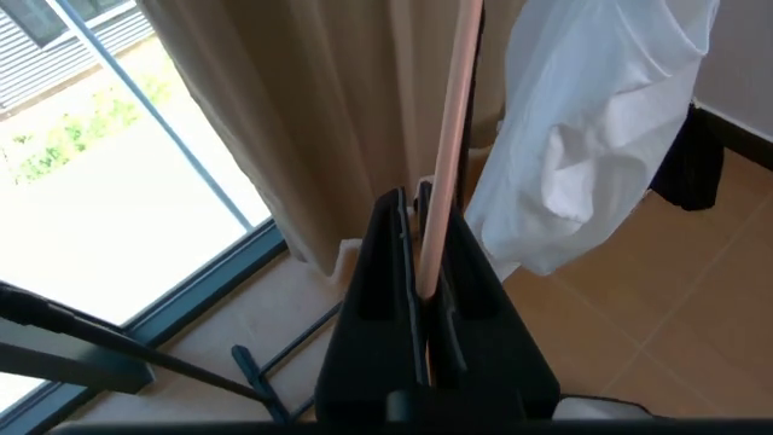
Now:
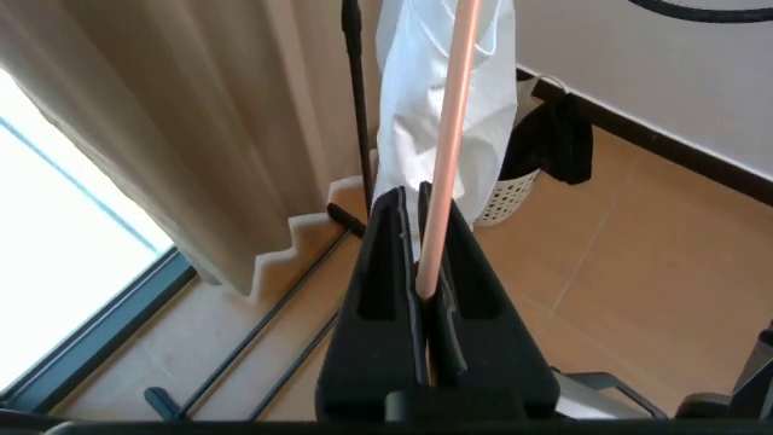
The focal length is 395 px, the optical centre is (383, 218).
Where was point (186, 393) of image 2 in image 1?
[266, 357]
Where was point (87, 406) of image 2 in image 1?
[185, 351]
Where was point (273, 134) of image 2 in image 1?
[376, 126]
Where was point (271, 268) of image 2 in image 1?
[353, 254]
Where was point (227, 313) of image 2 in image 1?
[309, 290]
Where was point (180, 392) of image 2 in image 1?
[261, 354]
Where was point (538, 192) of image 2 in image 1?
[644, 215]
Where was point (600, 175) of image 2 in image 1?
[726, 204]
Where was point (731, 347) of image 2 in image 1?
out of view
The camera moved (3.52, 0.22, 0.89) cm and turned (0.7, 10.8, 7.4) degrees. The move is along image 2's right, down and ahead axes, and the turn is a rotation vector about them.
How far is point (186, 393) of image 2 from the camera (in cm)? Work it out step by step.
In image 1: (266, 357)
Lens distortion: small
With the camera's turn undone = (266, 357) rotated by (-0.7, -10.8, -7.4) degrees = (200, 393)
Disparity in x = 200 - 186 = 14 px
Pixels from centre = 200 - 383 = -183 px
Depth = (focal length * move right - pixels from centre * move ahead) / disparity = (395 * 3.52 - (-183) * 0.89) / 14 = (1390.4 - (-162.87)) / 14 = 1553.27 / 14 = 110.9 cm
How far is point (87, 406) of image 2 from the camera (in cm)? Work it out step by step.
In image 1: (185, 351)
Lens distortion: small
With the camera's turn undone = (185, 351) rotated by (-0.7, -10.8, -7.4) degrees = (102, 406)
Disparity in x = 102 - 87 = 15 px
Pixels from centre = 102 - 383 = -281 px
Depth = (focal length * move right - pixels from centre * move ahead) / disparity = (395 * 3.52 - (-281) * 0.89) / 15 = (1390.4 - (-250.09)) / 15 = 1640.49 / 15 = 109.4 cm
